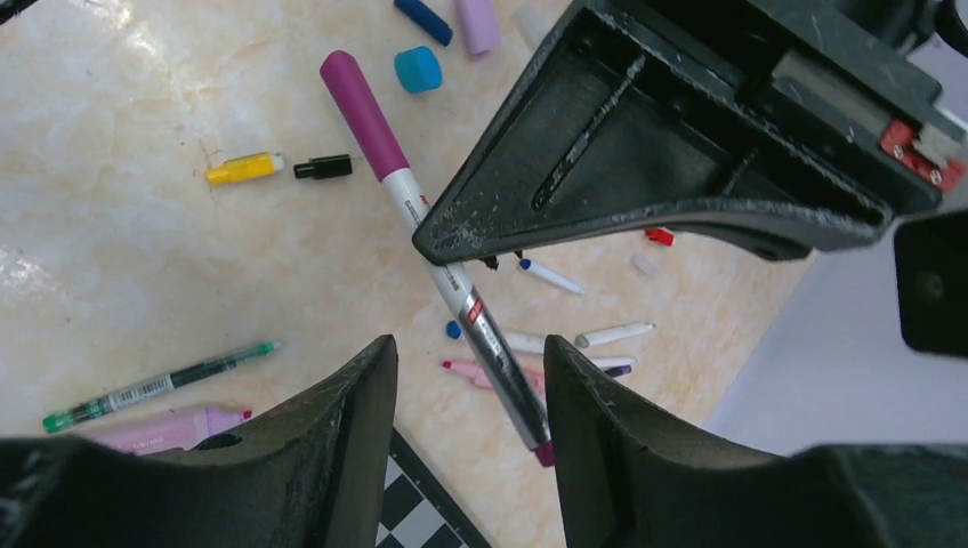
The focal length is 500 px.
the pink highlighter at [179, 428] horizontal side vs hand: left
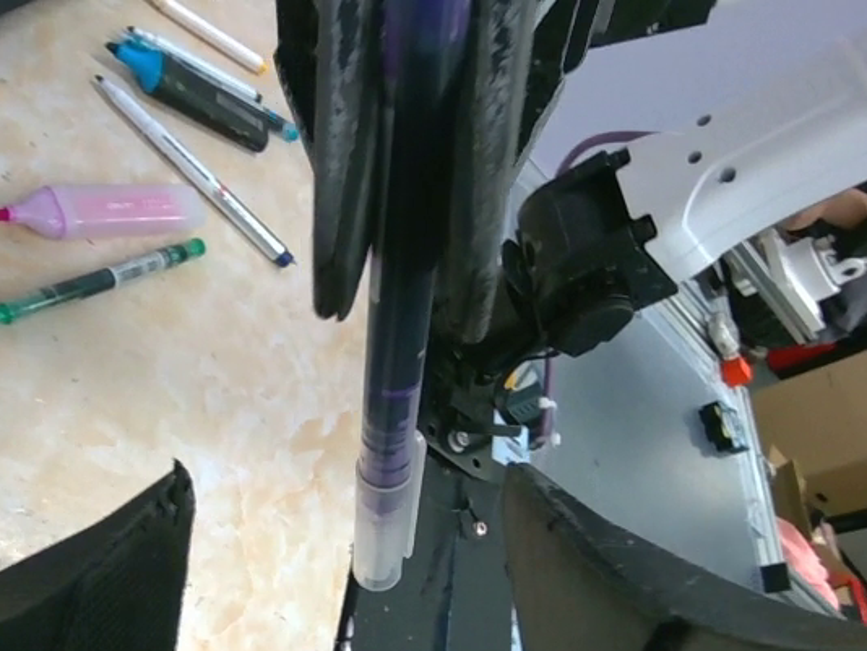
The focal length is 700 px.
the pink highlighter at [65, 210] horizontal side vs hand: left
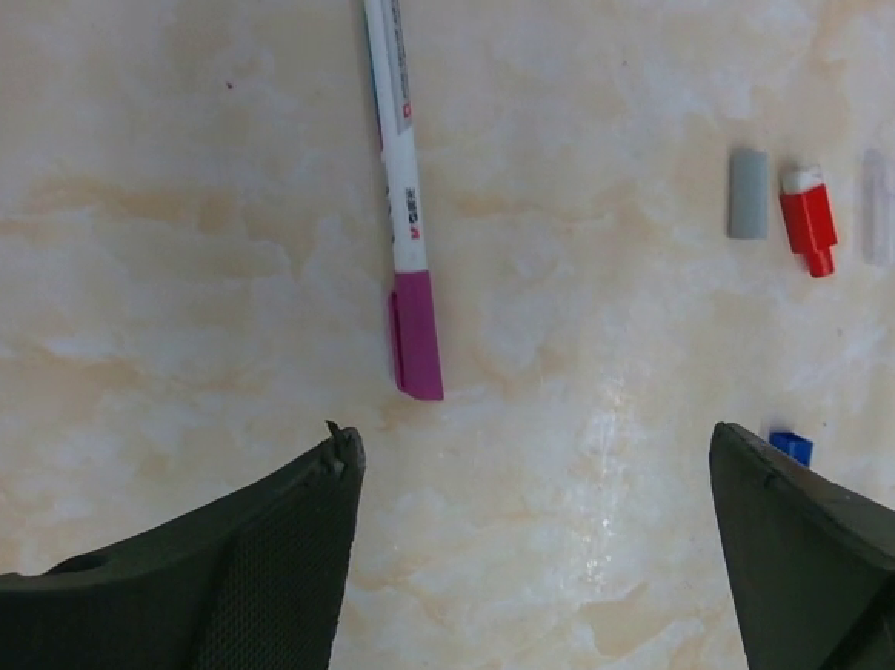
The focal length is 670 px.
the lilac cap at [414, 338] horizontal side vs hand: left
